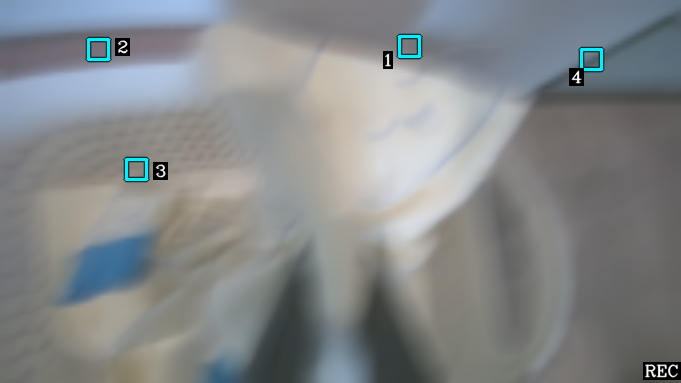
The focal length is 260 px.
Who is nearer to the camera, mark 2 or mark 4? Mark 2.
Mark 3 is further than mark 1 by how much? Around 0.034 metres.
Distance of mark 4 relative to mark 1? Around 0.188 metres.
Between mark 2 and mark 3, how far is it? Around 0.110 metres.
